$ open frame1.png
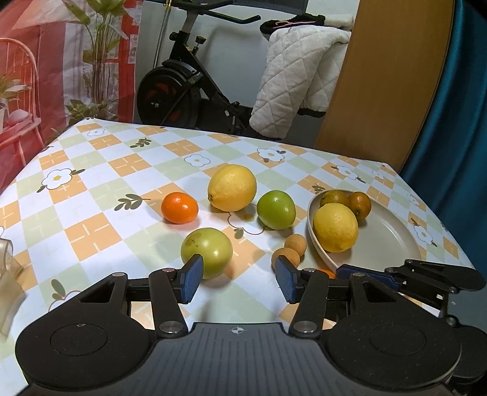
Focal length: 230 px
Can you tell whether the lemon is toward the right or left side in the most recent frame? right
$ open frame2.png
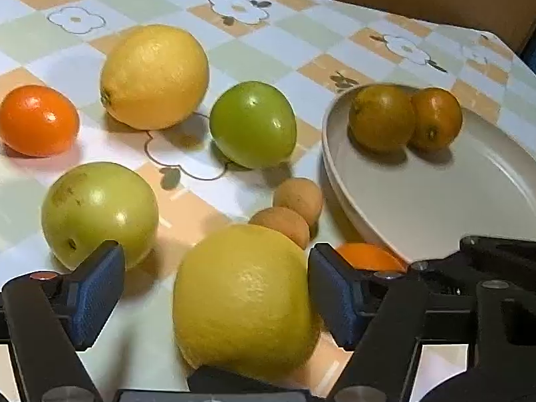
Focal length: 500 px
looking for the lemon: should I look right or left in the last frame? left
